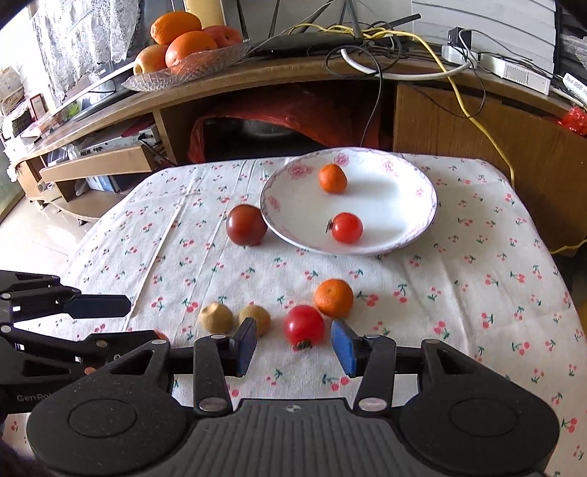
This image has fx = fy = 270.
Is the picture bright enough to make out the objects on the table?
Yes, the table is well lit and the objects on it are clear.
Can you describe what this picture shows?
A black robot gripper is over a table with a flowered cloth, where small round fruits or tomatoes lie around and inside a white dish, with a wooden desk and cables behind.
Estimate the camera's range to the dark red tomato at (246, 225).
257 mm
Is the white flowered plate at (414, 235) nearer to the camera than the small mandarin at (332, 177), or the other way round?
The white flowered plate
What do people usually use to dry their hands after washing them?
A towel
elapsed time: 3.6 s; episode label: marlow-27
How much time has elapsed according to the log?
3.6 s
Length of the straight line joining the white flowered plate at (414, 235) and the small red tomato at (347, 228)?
60 mm
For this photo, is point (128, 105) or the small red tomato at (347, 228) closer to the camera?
The small red tomato at (347, 228)
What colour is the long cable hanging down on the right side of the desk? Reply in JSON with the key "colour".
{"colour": "yellow"}
